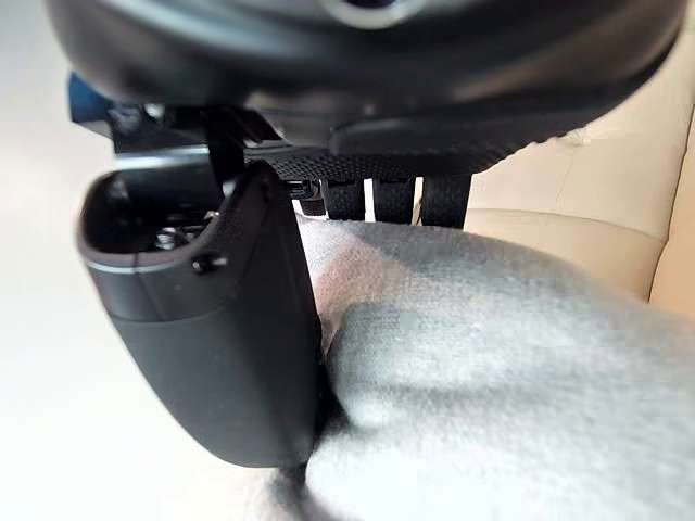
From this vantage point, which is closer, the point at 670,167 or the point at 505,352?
the point at 505,352

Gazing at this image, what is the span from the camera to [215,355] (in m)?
0.061

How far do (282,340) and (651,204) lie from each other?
60.1cm

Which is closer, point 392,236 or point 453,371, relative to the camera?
point 453,371

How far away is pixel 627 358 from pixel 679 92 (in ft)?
2.437

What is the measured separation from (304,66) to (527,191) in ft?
1.843

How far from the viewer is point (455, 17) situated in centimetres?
4.1

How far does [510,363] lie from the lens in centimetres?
8.0

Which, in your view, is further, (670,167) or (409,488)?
(670,167)

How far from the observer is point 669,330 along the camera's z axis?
74mm

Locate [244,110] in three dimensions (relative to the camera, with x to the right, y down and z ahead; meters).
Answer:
(-0.018, -0.025, 0.053)

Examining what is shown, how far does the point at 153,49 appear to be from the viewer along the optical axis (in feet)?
0.136

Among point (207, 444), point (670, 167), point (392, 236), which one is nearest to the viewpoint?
point (207, 444)

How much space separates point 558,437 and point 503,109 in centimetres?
6.5

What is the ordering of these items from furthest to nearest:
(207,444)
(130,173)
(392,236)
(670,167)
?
(670,167) → (392,236) → (207,444) → (130,173)

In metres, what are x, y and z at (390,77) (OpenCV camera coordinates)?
(0.004, -0.026, 0.045)

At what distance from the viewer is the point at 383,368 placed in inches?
3.48

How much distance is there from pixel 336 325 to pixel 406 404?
29 millimetres

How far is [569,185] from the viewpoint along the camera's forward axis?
20.08 inches

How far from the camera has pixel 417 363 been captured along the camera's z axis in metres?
0.086

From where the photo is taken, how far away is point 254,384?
0.068 metres

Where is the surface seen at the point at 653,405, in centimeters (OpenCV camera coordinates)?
(5.8, 2.8, 6.5)

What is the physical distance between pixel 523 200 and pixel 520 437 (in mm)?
520
